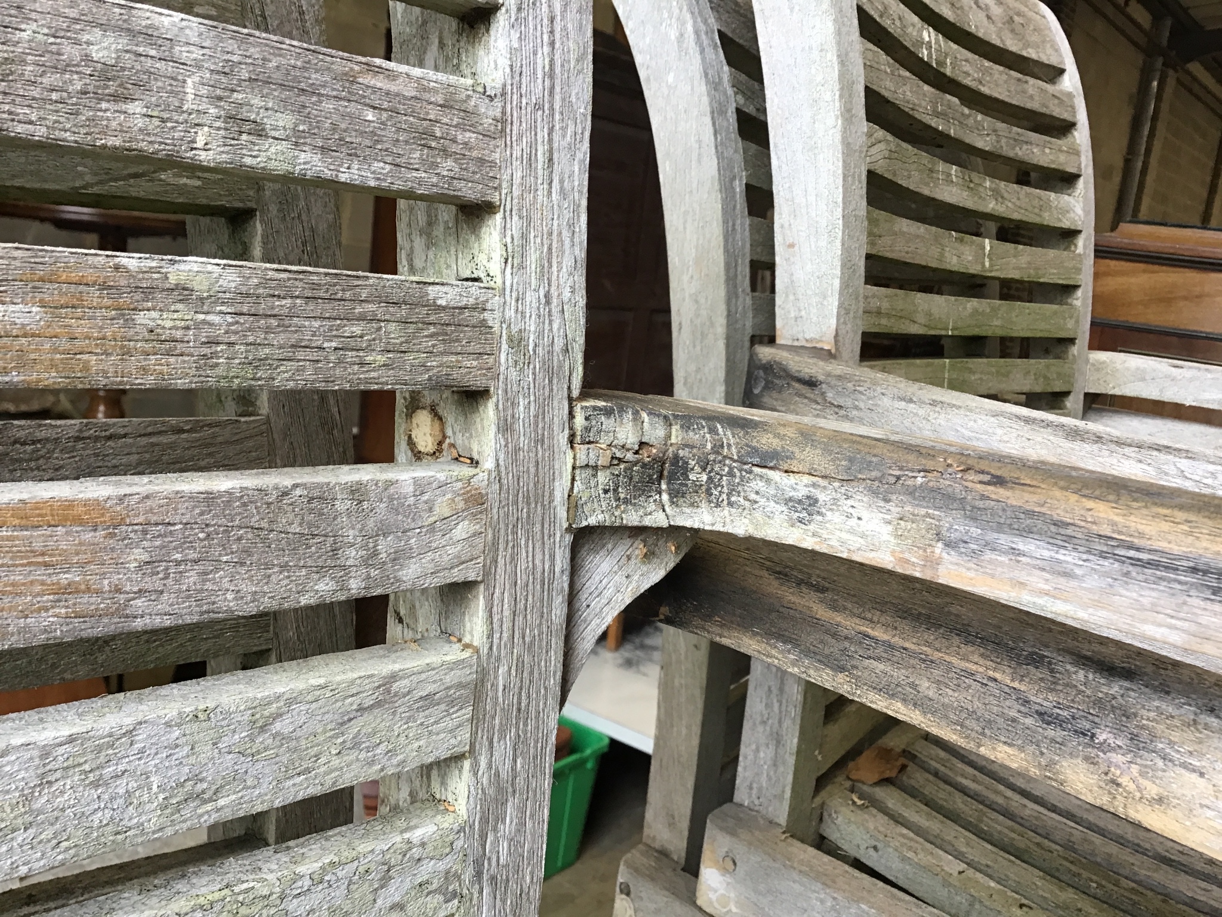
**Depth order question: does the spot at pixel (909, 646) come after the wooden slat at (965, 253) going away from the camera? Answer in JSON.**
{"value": false}

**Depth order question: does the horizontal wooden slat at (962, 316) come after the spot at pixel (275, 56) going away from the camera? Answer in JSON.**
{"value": true}

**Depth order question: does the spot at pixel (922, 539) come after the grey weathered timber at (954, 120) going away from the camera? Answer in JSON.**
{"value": false}

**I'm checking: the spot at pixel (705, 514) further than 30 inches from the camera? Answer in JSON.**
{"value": true}

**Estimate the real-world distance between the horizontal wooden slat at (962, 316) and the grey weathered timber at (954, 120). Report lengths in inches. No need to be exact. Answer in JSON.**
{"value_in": 11}

